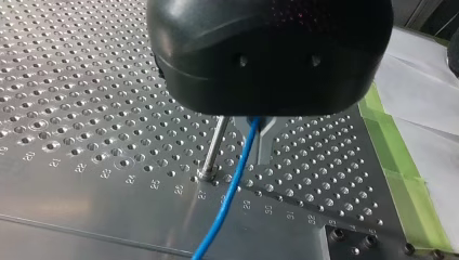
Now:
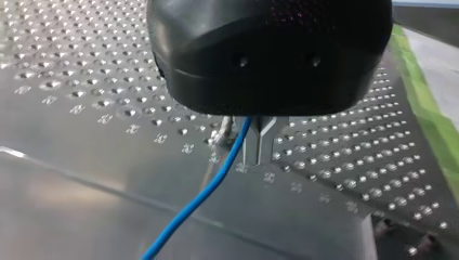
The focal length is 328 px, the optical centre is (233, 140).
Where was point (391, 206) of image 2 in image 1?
[341, 213]
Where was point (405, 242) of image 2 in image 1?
[351, 245]
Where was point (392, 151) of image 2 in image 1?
[342, 159]
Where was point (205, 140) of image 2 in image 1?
[191, 178]
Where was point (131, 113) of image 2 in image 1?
[126, 162]
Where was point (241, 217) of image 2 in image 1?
[228, 245]
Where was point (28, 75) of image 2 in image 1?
[30, 138]
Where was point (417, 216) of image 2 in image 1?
[361, 217]
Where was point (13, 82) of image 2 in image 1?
[19, 150]
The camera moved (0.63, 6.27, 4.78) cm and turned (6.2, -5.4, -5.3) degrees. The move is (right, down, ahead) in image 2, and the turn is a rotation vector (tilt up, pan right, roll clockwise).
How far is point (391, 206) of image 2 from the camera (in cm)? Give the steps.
In image 1: (341, 213)
Lens distortion: small
Corrected for the turn = (341, 213) rotated by (-6.2, 5.4, 5.3) degrees = (371, 267)
Shift in y = 267 - 206 = 61 px
Pixels from centre = 267 - 140 = 127 px
Depth = (focal length * move down - pixels from centre * move ahead) / shift = (328 * 6.27 - 127 * 4.78) / 61 = (2056.56 - 607.06) / 61 = 1449.5 / 61 = 23.8 cm
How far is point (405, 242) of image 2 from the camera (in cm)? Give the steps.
In image 1: (351, 245)
Lens distortion: small
Corrected for the turn = (351, 245) rotated by (-6.2, 5.4, 5.3) degrees = (381, 304)
Shift in y = 304 - 242 = 62 px
Pixels from centre = 304 - 140 = 164 px
Depth = (focal length * move down - pixels from centre * move ahead) / shift = (328 * 6.27 - 164 * 4.78) / 62 = (2056.56 - 783.92) / 62 = 1272.64 / 62 = 20.5 cm
